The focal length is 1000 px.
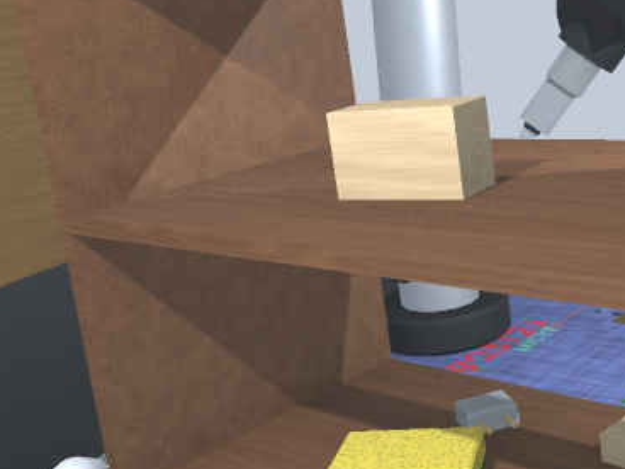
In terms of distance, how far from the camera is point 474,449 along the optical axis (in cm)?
65.2

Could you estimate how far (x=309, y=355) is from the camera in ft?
2.763

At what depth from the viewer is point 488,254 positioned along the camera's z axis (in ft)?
1.450

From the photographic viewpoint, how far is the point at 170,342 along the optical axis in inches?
29.60

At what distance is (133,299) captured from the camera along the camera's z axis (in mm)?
729

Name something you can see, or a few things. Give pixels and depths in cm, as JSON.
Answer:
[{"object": "block", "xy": [411, 150], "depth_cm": 56.7}, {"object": "plug", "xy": [488, 412], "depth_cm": 72.3}]

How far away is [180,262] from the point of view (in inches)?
29.60

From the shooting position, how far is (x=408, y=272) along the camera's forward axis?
46.2 cm

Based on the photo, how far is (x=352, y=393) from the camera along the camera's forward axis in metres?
0.844
